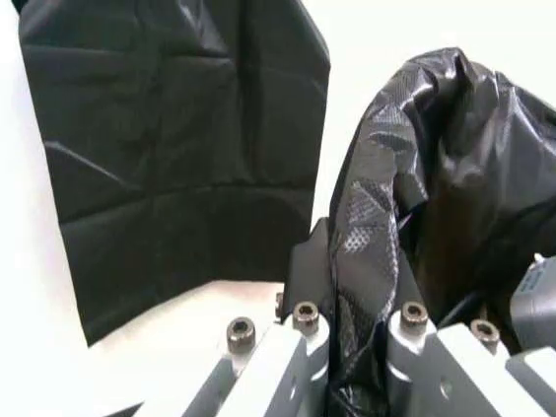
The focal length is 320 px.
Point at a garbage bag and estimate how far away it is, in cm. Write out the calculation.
Pixel: (179, 107)
Opposite edges: (51, 173), (323, 115)
Apparent span = √((323 - 51)² + (173 - 115)²) = 278 px
Real span ≈ 29.7 cm
Distance = focal length · real span / apparent span = 320 · 29.7 / 278 = 34.2 cm
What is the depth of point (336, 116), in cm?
49.0
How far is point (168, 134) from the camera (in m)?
0.345
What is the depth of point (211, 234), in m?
0.422
